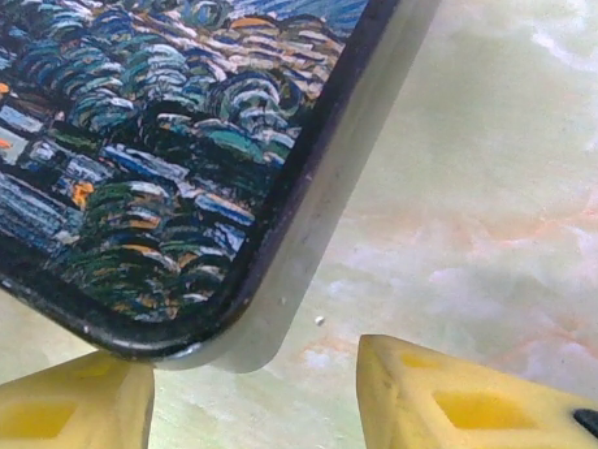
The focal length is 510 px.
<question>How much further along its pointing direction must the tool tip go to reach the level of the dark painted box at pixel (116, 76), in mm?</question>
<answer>Approx. 11 mm</answer>
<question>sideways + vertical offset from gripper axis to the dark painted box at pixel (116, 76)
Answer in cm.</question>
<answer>2.2 cm to the left, 5.1 cm up</answer>
